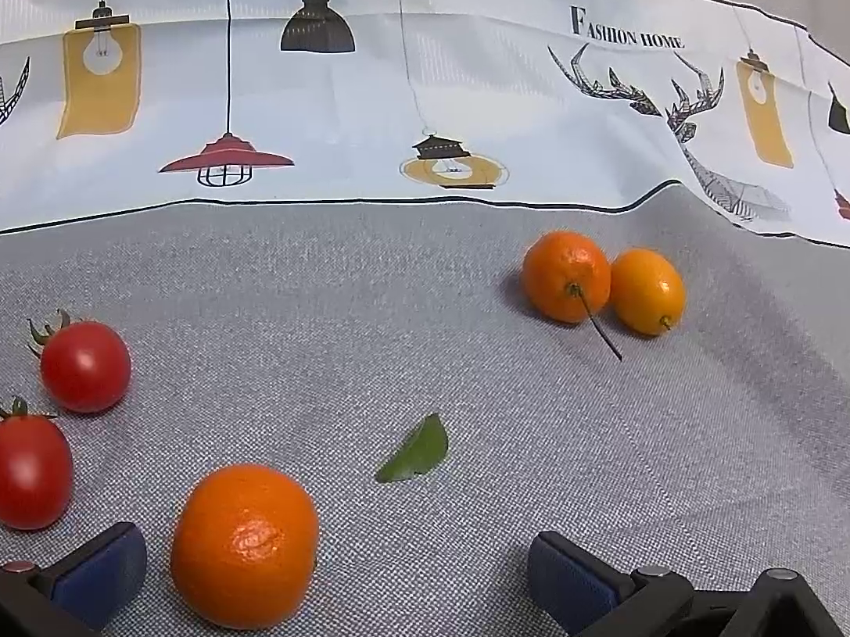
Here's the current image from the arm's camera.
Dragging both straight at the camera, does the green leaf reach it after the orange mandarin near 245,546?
yes
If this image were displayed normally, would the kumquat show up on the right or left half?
right
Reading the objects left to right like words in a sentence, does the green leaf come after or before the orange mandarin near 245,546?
after
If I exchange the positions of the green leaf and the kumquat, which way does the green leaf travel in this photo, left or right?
right
